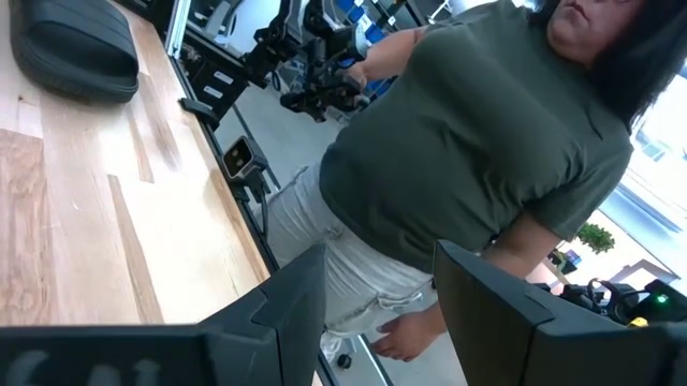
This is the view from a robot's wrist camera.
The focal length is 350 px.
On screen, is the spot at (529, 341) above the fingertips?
No.
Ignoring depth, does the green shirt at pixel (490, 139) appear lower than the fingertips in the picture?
No.
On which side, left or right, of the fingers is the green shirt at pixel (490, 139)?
right
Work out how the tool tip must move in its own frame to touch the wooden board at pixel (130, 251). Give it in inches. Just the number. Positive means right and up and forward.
-6.7, -2.7, +5.0
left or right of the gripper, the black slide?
left
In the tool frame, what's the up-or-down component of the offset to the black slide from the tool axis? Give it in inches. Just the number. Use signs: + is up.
+3.2
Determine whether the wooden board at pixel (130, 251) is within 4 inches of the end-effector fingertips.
No.
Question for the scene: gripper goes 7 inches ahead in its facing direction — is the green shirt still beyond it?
Yes.
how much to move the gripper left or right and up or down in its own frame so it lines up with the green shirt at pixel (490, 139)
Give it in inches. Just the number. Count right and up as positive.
+7.4, -1.4
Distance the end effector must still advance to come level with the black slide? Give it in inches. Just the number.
10.0
